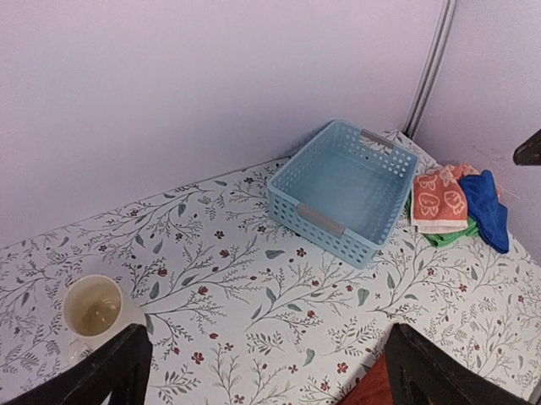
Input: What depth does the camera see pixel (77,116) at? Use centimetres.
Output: 36.4 cm
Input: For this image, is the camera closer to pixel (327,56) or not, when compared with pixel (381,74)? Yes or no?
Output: Yes
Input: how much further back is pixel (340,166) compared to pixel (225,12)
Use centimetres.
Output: 25.9 cm
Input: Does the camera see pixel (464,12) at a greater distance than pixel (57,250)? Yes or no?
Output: Yes
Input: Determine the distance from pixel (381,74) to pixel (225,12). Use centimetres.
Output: 41.1 cm
